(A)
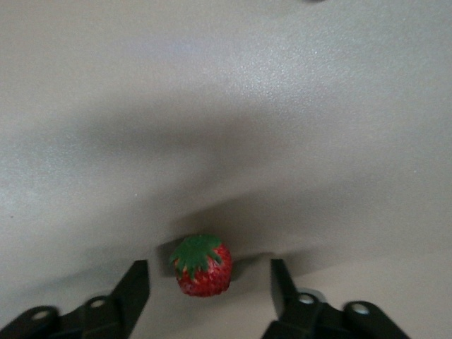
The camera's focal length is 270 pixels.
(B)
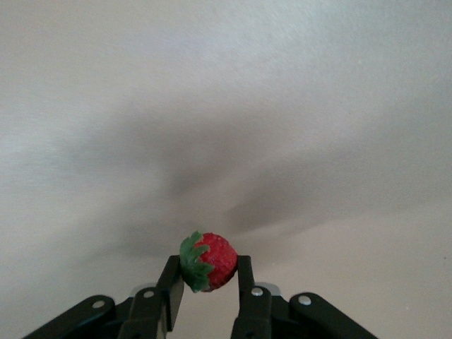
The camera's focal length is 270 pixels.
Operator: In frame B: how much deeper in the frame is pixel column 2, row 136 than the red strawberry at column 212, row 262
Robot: 3.5 cm farther.
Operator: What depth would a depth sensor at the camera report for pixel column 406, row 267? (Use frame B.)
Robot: The depth is 20.4 cm.
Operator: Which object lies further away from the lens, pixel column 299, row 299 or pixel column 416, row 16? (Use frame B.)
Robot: I'd go with pixel column 416, row 16.
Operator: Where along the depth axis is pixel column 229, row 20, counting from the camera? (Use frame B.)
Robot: Pixel column 229, row 20 sits about 15.5 cm away.
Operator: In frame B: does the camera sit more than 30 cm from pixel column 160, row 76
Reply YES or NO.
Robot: NO
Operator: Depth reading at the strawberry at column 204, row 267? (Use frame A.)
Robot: Approximately 14.3 cm.
